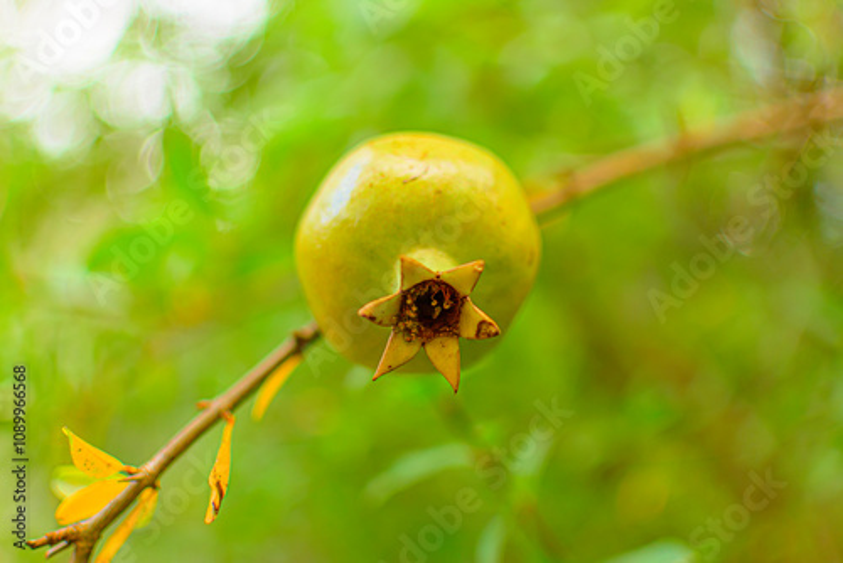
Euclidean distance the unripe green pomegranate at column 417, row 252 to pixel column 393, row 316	0.021 m.
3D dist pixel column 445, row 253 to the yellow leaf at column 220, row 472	0.085 m.
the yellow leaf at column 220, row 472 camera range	0.271 m.
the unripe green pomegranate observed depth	0.292 m.
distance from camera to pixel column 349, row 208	0.302 m.
